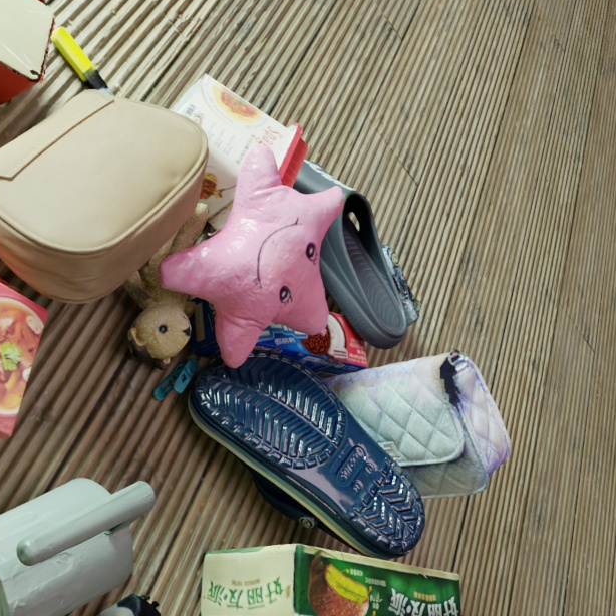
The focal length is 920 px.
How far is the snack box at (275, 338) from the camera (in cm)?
91.3
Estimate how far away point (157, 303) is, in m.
0.781
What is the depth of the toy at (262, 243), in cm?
81.5
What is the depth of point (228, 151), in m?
0.831
